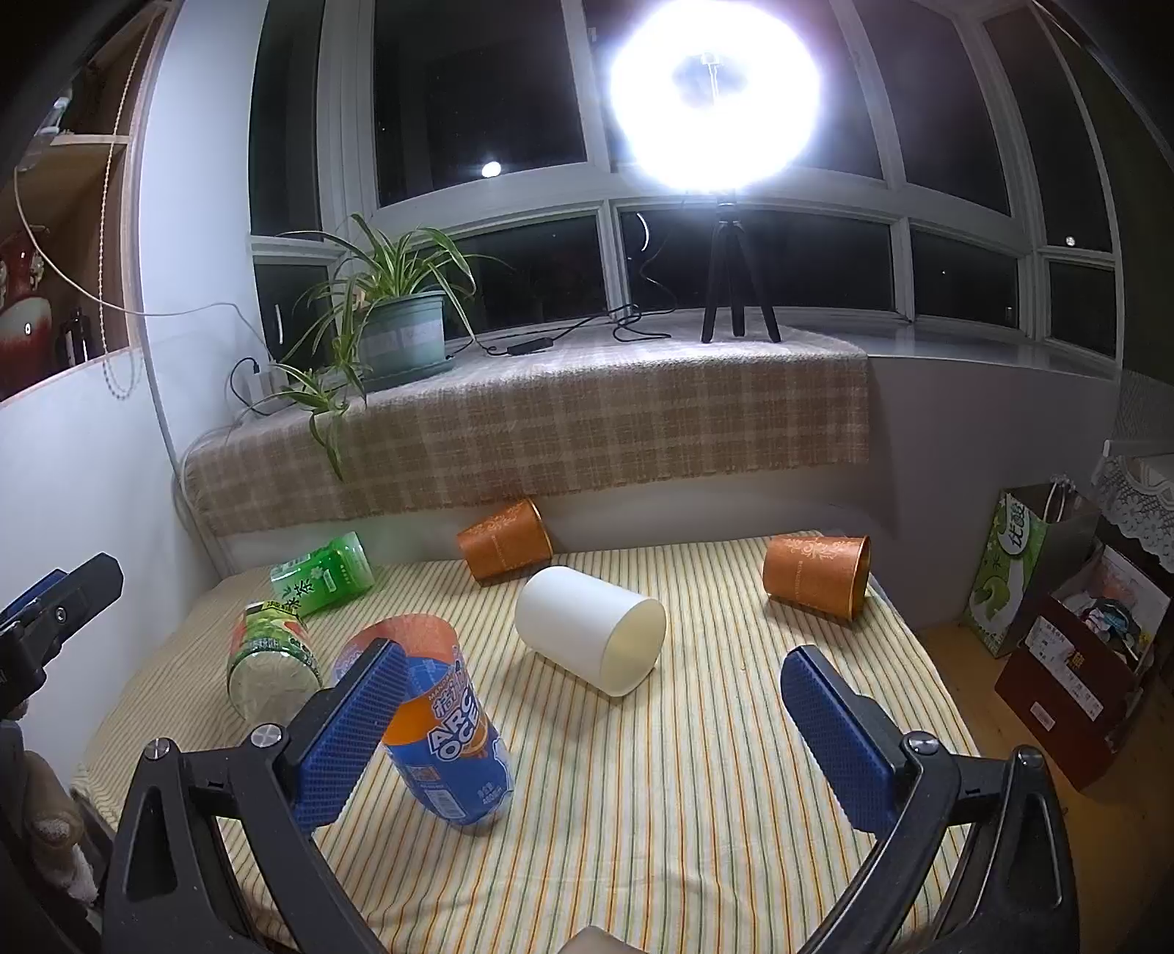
the white cup at 601,630 size along longest axis: 0.11m
farther item, the green can at 332,574 vs the white cup at 601,630: the green can
the orange paper cup at 821,574 z-depth: 0.32m
